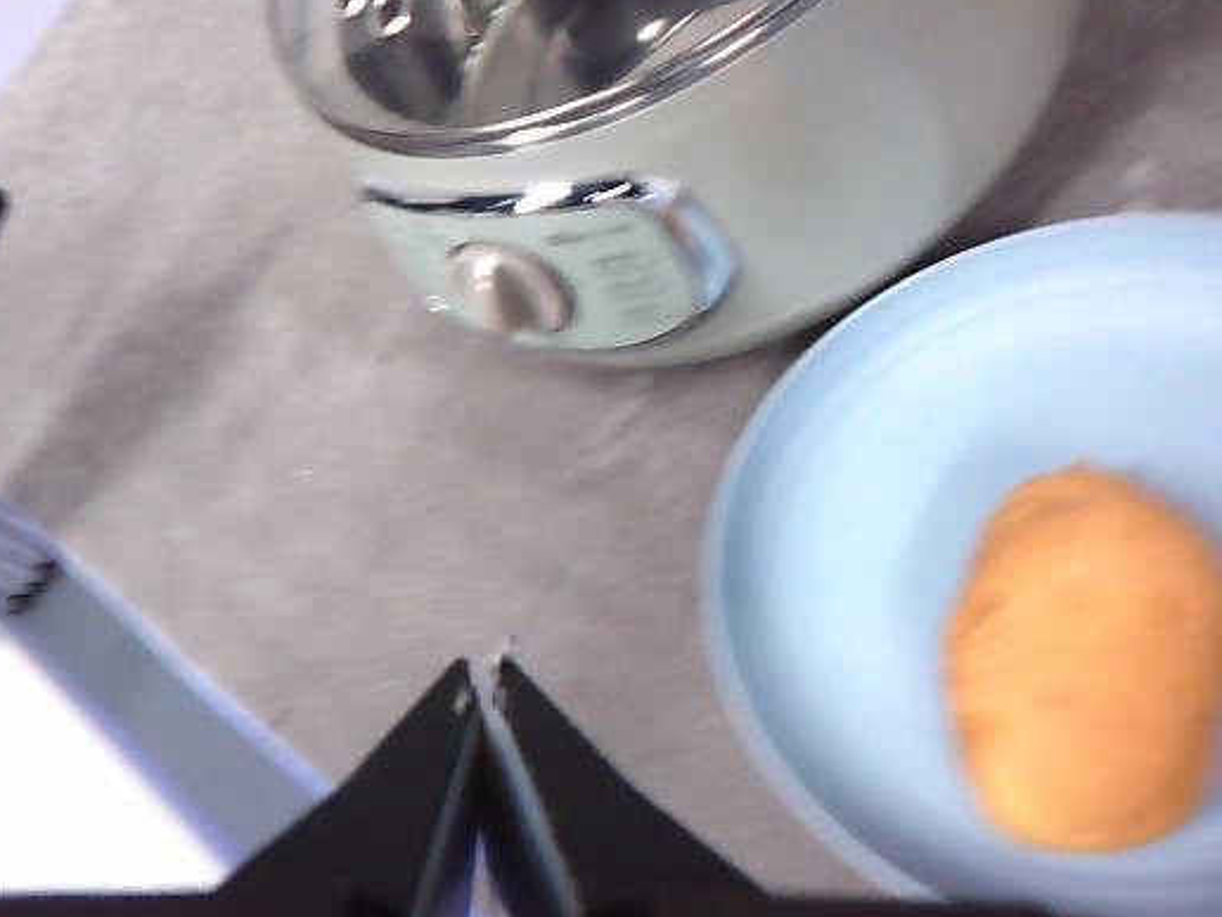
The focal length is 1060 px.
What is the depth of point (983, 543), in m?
0.271
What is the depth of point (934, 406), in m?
0.335
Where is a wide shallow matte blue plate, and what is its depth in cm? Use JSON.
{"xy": [1057, 347], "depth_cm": 32.4}
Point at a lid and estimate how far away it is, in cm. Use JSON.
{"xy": [441, 34], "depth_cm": 40.5}
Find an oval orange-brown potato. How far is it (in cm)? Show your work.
Pixel: (1083, 643)
Opposite edges: (1083, 467), (1083, 849)
Span in pixels = 849 − 467 = 382 px
Actual span ≈ 9.2 cm
Depth = focal length × actual span ÷ span in pixels = 1060 × 9.2 ÷ 382 = 25.5 cm
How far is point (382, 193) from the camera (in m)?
0.330
